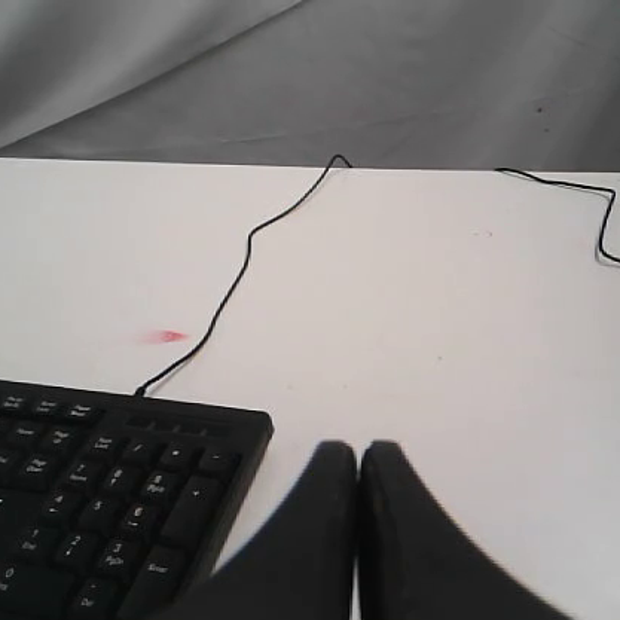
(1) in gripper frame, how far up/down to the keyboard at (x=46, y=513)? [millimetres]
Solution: It's 113 mm down.
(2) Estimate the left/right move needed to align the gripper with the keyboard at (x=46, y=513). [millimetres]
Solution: Roughly 130 mm to the left.
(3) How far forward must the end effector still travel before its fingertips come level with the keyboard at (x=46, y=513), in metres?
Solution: About 0.171 m, forward only.
